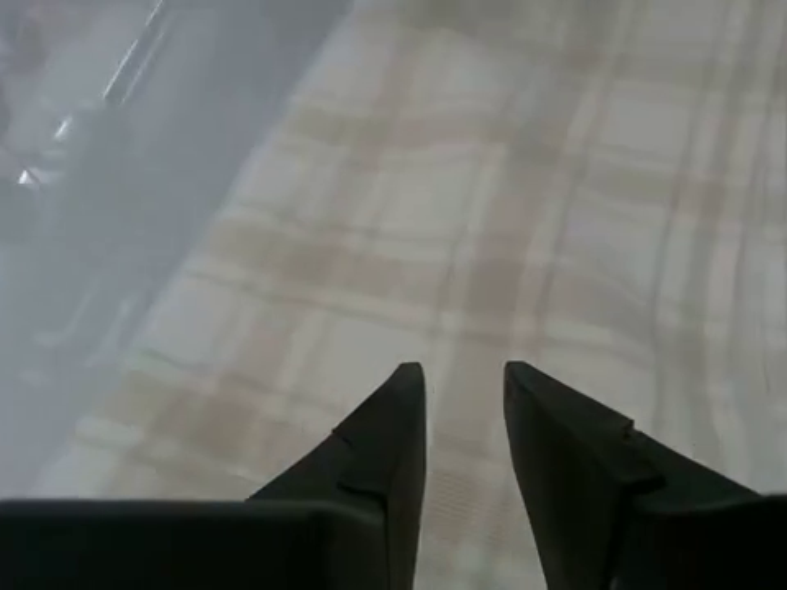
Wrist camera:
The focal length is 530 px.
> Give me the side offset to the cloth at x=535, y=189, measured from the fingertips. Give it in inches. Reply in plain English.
The arm's lateral step to align the jaws with the cloth at x=535, y=189 is 2 inches right.
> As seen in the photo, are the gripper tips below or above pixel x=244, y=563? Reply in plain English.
The gripper tips appear above pixel x=244, y=563 in the photo.
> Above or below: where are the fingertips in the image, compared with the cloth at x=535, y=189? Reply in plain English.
The fingertips appear below the cloth at x=535, y=189 in the image.
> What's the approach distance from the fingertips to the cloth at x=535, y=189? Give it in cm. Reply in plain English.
The approach-axis offset between the TCP and the cloth at x=535, y=189 is 15 centimeters.
